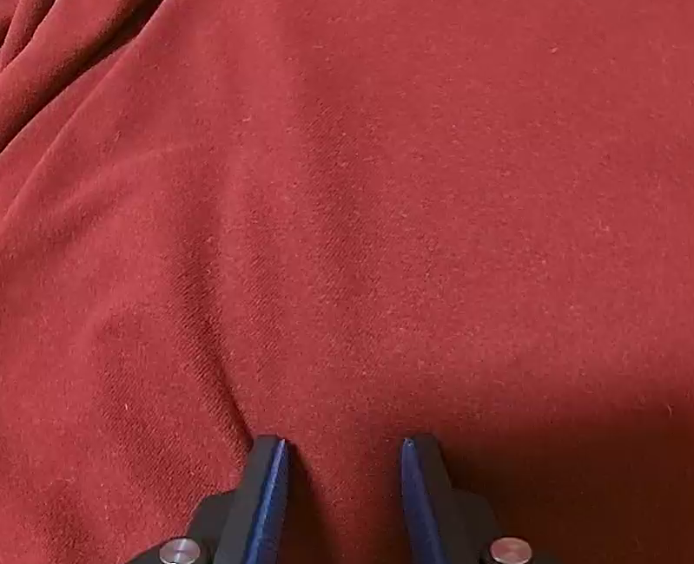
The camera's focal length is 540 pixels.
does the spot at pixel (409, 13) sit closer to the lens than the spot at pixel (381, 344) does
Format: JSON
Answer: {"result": false}
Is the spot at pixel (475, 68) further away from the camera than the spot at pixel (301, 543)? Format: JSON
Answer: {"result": true}
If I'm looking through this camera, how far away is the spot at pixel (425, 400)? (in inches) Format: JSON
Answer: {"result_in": 4.5}
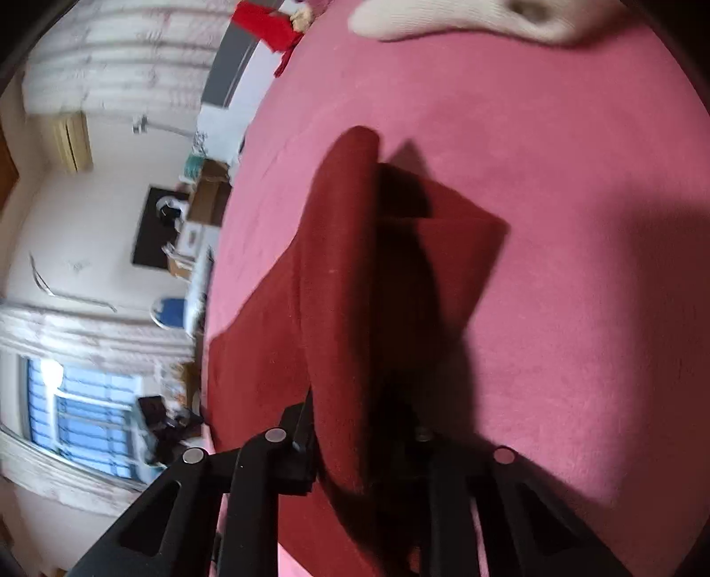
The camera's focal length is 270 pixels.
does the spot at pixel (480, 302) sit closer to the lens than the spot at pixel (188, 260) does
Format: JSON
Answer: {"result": true}
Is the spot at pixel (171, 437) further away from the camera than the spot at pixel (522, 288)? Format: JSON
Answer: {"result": true}
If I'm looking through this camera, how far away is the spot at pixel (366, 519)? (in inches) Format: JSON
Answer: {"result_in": 2.7}
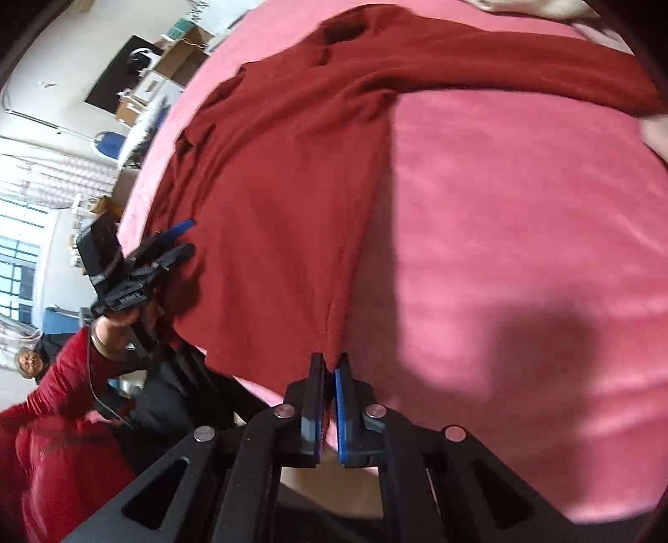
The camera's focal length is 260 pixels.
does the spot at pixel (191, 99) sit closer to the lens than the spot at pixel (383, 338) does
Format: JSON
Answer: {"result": false}
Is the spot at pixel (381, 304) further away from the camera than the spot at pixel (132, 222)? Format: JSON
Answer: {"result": false}
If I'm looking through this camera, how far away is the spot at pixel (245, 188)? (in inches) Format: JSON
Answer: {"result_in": 9.4}
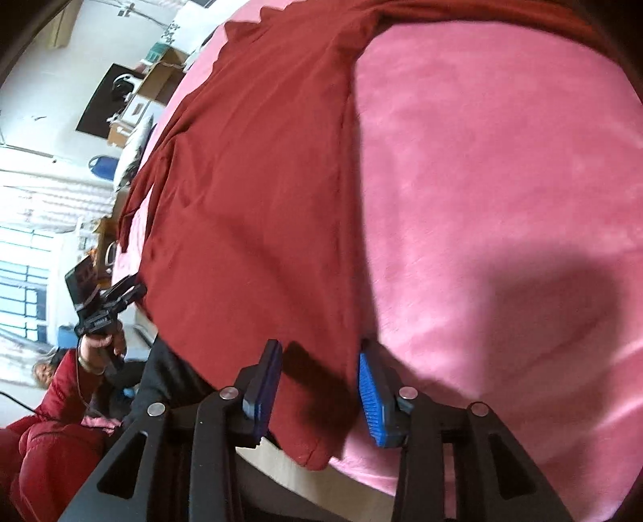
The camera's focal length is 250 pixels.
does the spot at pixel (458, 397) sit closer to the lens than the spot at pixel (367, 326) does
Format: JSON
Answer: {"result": true}
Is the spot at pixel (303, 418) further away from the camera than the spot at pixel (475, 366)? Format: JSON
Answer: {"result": true}
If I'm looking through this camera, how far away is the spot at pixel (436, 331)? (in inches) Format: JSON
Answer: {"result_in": 3.6}
